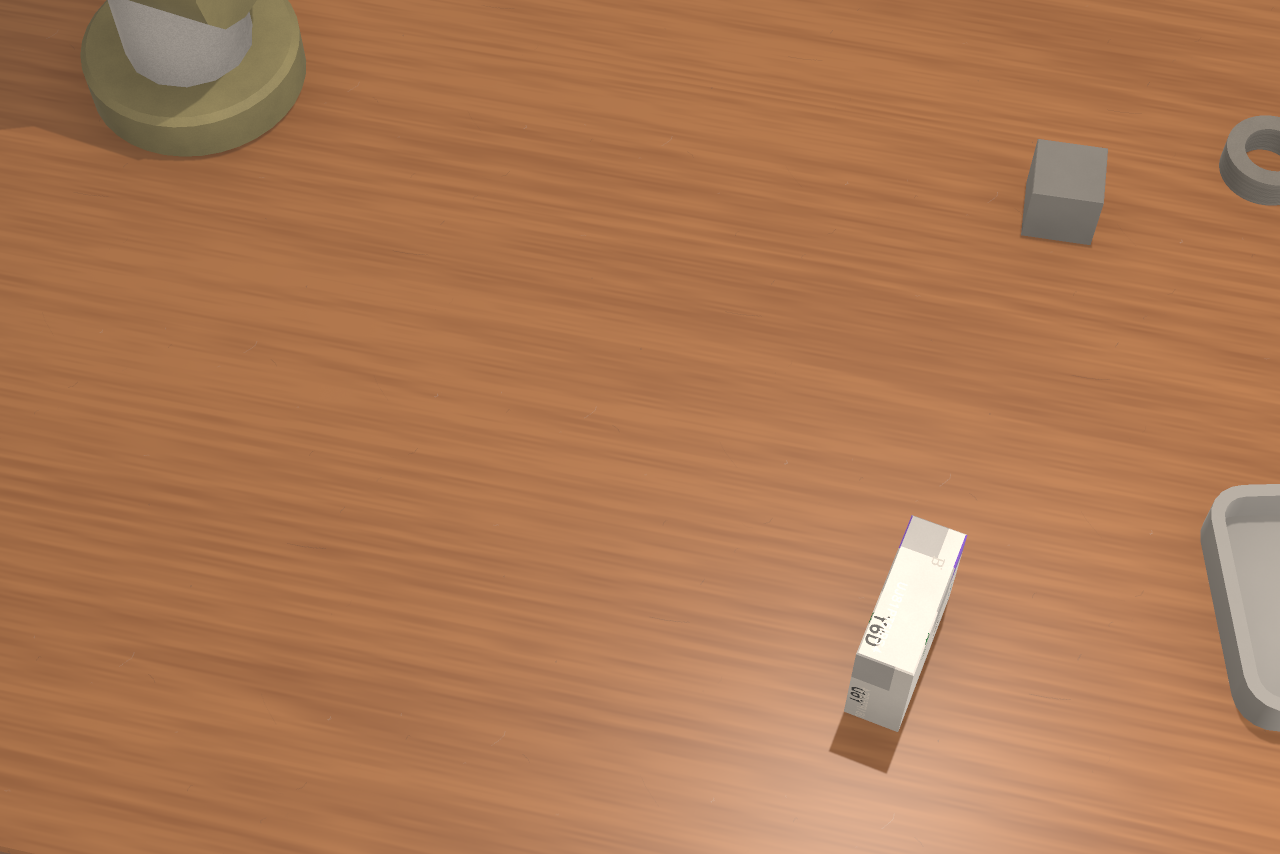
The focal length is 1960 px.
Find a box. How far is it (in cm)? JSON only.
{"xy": [904, 623], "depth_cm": 94.1}
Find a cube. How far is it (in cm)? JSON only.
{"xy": [1064, 191], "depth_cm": 111.5}
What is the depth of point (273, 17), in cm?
119.4
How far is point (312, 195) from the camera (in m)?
1.166
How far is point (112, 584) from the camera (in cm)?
103.2
